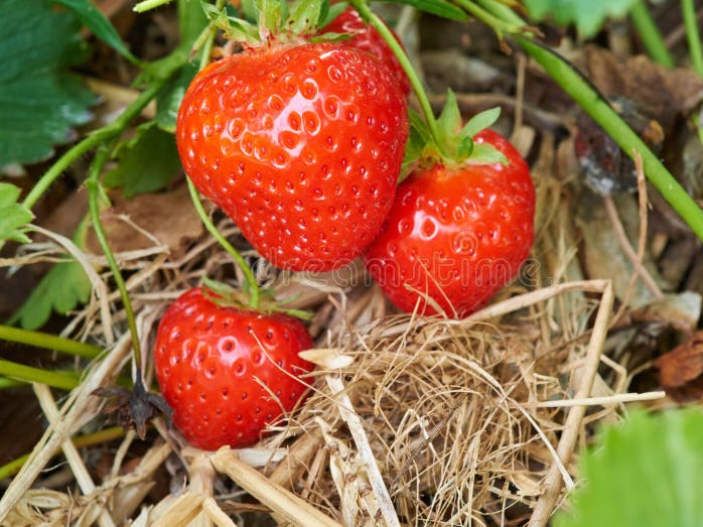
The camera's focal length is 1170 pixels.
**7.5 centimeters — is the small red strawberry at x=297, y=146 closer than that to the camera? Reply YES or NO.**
NO

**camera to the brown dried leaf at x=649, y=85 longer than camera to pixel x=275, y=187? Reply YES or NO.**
YES

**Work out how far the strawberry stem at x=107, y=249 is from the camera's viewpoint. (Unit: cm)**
approximately 20.5 centimeters

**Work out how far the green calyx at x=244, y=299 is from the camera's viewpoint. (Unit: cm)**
approximately 20.9 centimeters

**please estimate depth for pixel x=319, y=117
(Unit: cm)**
approximately 18.5 centimeters

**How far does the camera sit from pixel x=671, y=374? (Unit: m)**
approximately 0.221 meters

